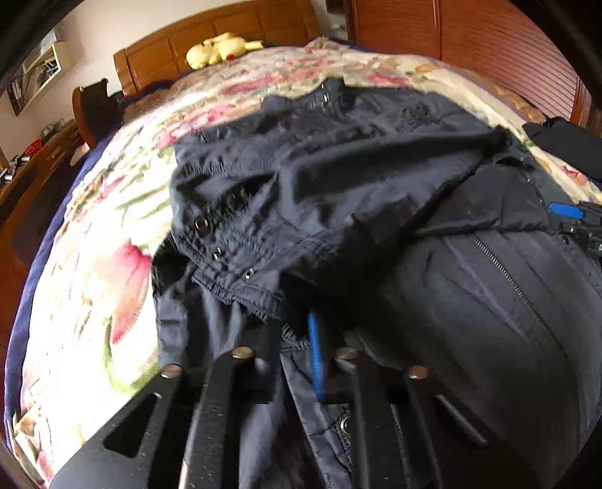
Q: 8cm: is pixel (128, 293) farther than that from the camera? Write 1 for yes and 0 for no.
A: 1
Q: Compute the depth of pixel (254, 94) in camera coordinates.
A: Estimated at 50cm.
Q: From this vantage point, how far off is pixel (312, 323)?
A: It's about 10cm away.
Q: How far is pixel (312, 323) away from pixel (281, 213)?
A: That's roughly 9cm.
